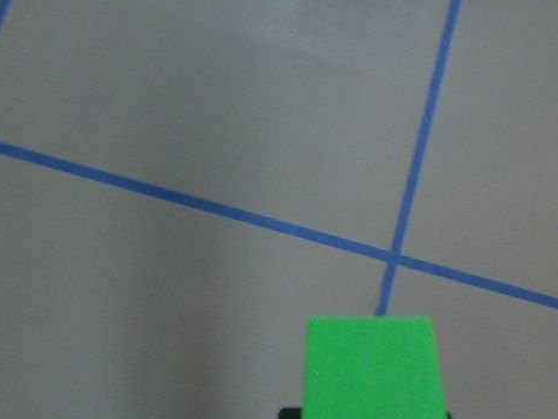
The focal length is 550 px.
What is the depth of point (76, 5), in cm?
50.0
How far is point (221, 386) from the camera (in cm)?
47.4
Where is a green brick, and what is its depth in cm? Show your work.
Pixel: (372, 370)
Endpoints: (305, 373), (439, 373)
Size in the image = 439 - 305 = 134 px
Actual size: about 3.2 cm
Depth = focal length * actual size / size in the image = 550 * 3.2 / 134 = 13.1 cm
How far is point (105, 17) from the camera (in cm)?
50.1
